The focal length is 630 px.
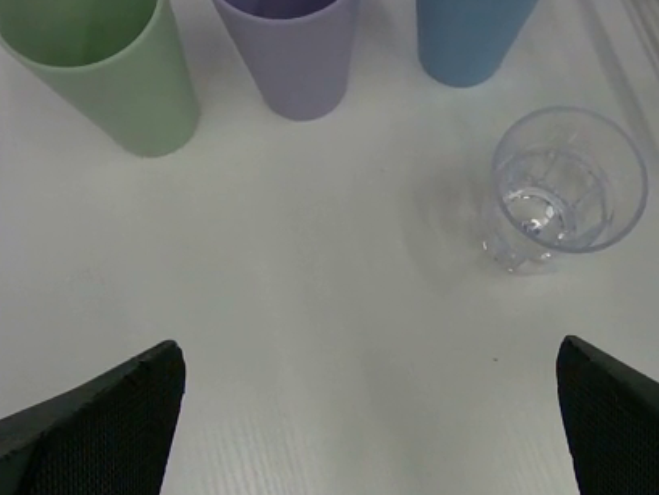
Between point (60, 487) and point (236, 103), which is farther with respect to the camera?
point (236, 103)

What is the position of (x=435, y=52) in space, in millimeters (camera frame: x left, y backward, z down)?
(-70, -411, -127)

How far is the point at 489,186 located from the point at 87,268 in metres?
0.27

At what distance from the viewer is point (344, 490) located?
37.2 centimetres

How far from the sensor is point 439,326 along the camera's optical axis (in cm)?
39.7

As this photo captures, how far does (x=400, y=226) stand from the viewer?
41.6 cm

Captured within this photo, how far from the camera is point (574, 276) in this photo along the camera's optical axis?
1.315 ft

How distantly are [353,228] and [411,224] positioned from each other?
1.51 inches

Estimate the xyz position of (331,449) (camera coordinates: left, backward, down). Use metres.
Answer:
(-0.001, -0.379, 0.122)

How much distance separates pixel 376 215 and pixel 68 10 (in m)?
0.22

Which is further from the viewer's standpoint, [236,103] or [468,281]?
[236,103]

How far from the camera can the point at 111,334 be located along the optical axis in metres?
0.41

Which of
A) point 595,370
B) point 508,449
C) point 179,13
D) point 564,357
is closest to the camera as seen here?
point 595,370

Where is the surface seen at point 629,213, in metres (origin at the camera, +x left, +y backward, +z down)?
(-0.162, -0.331, -0.018)

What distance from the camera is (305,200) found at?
42.5cm

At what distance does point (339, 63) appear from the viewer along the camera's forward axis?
0.38 meters

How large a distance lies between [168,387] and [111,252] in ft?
0.99

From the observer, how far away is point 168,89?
0.37 meters

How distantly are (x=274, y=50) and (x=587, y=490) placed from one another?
0.28 metres

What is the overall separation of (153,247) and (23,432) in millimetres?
337

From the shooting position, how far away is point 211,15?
469mm

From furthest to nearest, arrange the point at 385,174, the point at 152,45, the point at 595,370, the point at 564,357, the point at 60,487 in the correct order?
the point at 385,174, the point at 152,45, the point at 564,357, the point at 595,370, the point at 60,487

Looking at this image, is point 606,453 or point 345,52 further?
point 345,52
